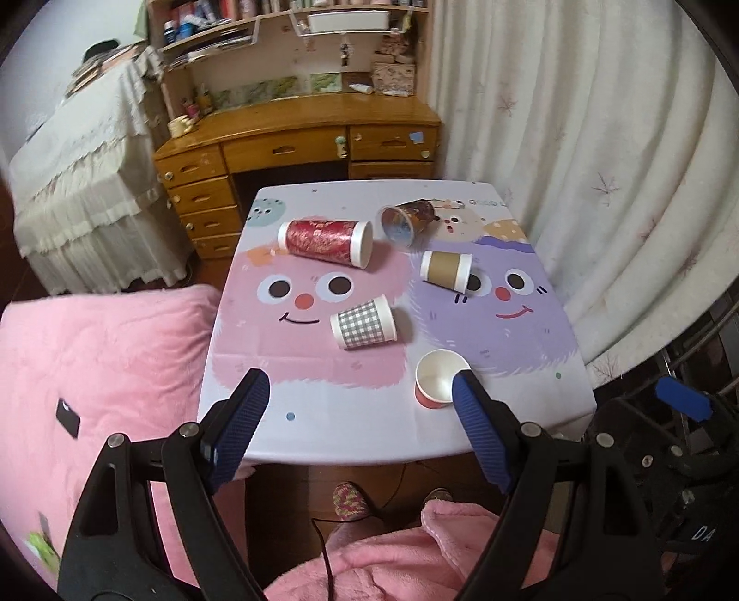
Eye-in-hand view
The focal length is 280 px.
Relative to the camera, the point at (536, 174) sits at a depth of 56.1 centimeters.
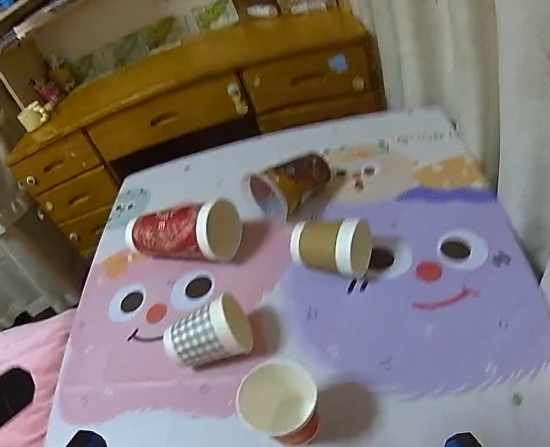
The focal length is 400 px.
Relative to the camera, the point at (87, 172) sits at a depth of 132.5 centimeters.
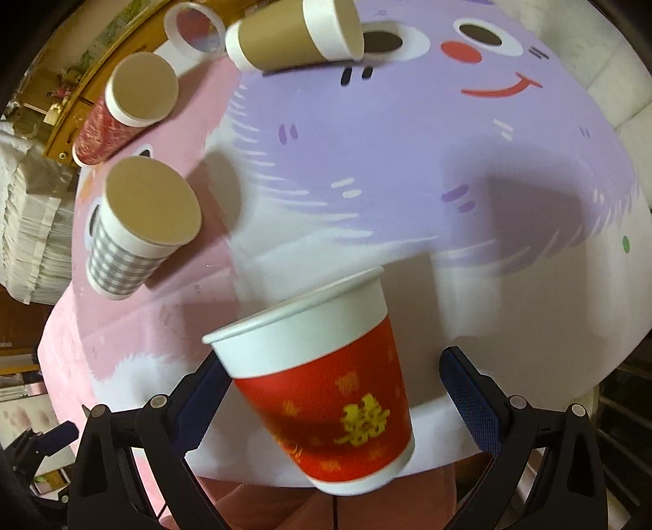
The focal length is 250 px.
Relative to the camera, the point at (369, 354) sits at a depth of 7.1 centimeters.
